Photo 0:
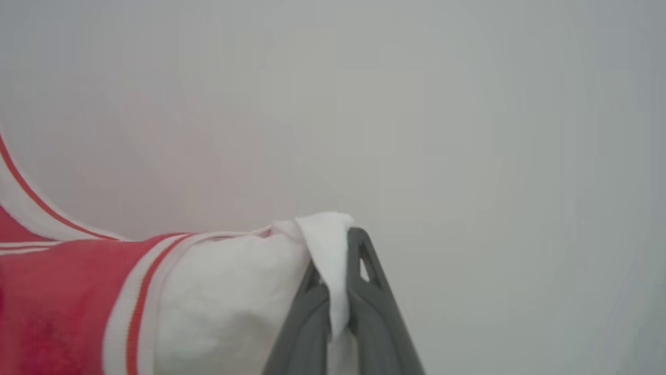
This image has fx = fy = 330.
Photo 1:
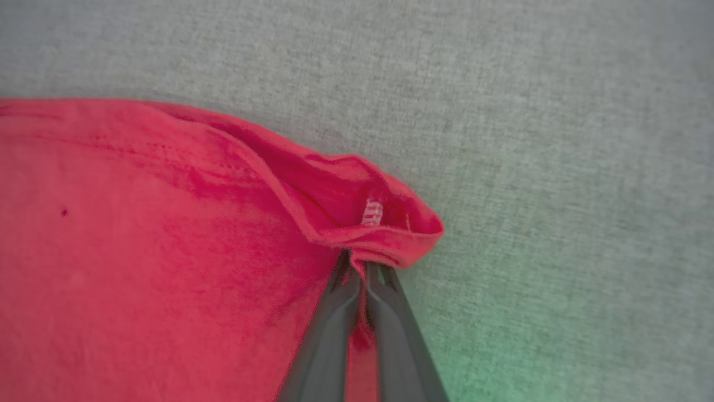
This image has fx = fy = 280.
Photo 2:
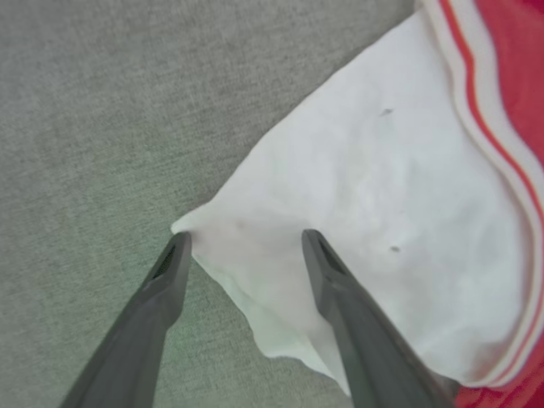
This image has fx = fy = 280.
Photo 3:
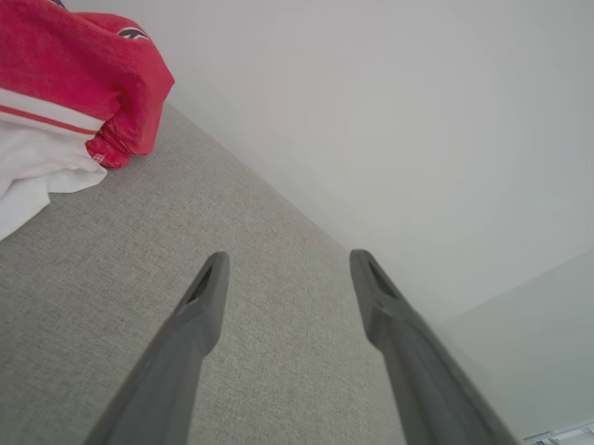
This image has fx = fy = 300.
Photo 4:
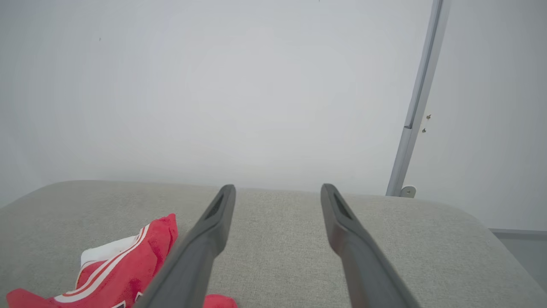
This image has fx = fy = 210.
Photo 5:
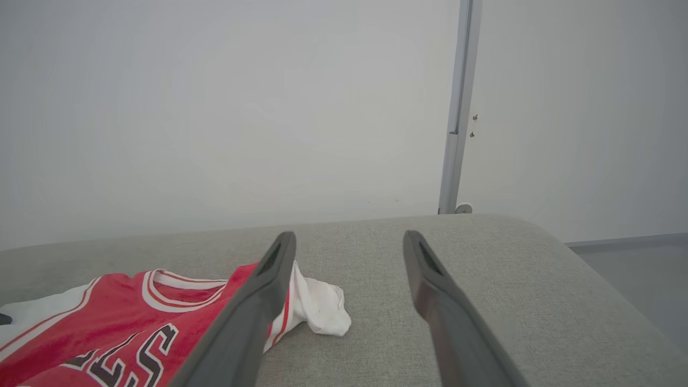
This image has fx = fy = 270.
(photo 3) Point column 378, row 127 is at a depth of 53.2 cm.
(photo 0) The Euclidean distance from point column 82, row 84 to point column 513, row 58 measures 40.3 cm.
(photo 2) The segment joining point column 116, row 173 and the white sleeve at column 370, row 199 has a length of 9.8 cm.
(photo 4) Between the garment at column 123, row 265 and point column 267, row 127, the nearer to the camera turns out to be the garment at column 123, row 265.
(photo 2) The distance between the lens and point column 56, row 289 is 11.0 cm.
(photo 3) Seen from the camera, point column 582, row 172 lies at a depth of 56.7 cm.
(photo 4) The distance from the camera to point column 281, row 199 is 44.2 cm.
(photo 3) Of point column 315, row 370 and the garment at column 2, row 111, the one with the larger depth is point column 315, row 370.
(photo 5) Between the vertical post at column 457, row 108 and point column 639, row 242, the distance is 75.6 cm.
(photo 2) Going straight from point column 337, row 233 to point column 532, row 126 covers 8.2 cm.
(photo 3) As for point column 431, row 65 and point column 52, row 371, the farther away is point column 431, row 65.
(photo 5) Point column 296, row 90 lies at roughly 50.6 cm from the camera.
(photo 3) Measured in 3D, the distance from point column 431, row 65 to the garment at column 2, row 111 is 52.3 cm.
